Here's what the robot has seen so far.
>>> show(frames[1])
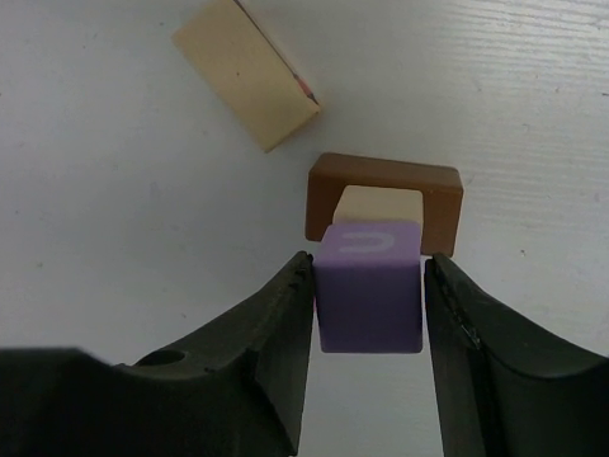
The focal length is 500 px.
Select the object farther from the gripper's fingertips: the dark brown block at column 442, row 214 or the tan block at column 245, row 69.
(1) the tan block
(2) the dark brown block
(1) the tan block
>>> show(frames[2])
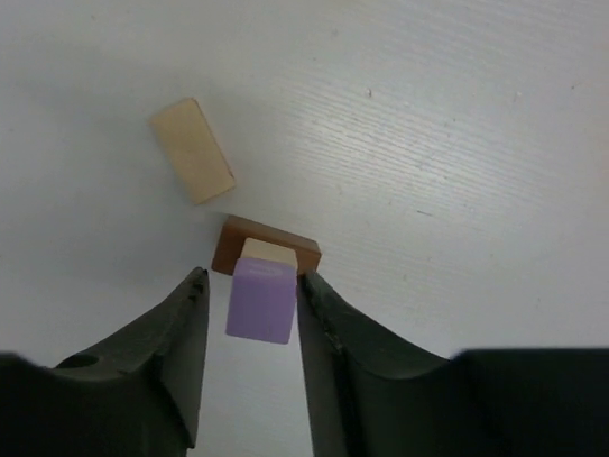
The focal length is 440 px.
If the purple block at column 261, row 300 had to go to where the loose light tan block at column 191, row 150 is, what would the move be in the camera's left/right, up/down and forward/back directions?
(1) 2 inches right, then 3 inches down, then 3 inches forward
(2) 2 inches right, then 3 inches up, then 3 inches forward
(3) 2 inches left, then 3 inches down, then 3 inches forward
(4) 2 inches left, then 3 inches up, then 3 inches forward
(4) 2 inches left, then 3 inches up, then 3 inches forward
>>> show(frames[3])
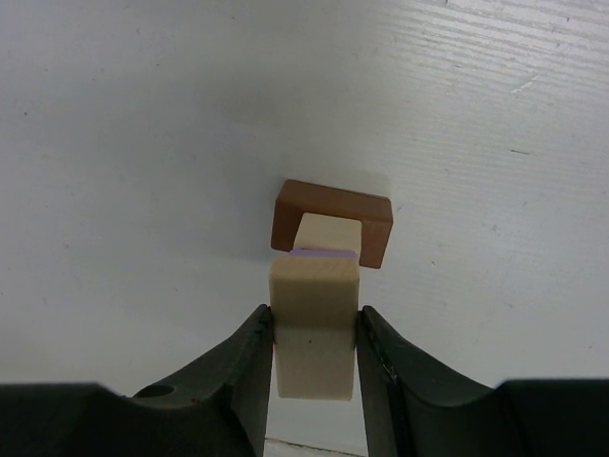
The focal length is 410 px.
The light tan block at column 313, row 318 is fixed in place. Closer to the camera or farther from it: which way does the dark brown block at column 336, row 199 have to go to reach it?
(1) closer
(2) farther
(1) closer
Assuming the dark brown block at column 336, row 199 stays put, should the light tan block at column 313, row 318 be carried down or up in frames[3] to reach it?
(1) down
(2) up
(2) up
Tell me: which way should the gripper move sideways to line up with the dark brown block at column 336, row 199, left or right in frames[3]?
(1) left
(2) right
(2) right
